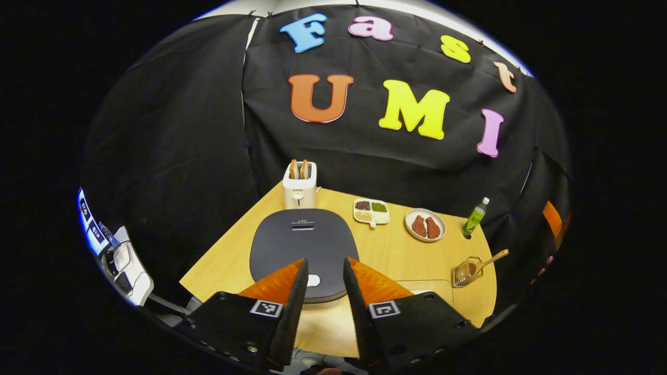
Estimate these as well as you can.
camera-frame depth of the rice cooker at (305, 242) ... 0.30 m
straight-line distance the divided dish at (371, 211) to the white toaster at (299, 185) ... 0.31 m
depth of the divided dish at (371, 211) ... 0.64 m
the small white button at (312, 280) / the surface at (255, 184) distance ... 0.89 m
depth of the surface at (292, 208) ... 0.57 m
